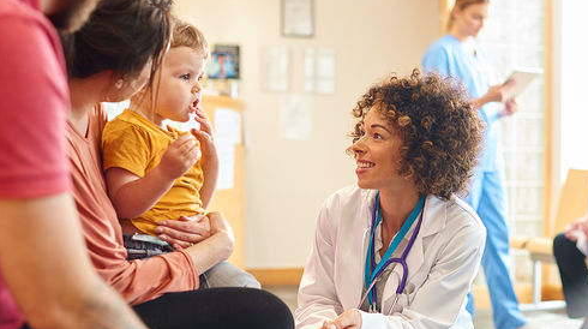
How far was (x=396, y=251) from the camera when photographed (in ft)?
5.96

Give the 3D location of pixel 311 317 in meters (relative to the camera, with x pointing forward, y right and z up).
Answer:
(1.80, 0.04, -0.37)

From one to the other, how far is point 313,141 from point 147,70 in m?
4.50

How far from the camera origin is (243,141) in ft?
17.1

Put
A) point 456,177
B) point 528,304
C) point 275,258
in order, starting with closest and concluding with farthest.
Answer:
point 456,177 → point 528,304 → point 275,258

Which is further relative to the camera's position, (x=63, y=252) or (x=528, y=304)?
(x=528, y=304)

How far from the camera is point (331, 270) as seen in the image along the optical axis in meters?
1.90

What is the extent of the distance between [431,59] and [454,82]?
62.5 inches

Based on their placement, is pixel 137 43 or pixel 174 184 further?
pixel 174 184

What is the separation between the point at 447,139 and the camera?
1.88 m

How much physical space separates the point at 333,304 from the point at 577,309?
2.58 meters

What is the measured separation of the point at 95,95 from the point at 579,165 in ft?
14.1

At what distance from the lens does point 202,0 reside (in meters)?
5.51

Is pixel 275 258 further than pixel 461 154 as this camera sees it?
Yes

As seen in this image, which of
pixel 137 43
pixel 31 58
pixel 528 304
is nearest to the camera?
pixel 31 58

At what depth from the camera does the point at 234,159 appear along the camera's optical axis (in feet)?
15.6

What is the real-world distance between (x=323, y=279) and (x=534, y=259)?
3.03 metres

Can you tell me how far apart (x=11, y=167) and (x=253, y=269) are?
5.05 metres

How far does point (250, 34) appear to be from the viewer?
5637mm

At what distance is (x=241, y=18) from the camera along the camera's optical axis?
221 inches

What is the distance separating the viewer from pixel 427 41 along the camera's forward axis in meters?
5.92

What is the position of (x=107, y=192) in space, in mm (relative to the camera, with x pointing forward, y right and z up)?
(1507, -375, -57)

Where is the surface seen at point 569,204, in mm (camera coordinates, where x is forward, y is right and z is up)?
(4543, 1676, -245)
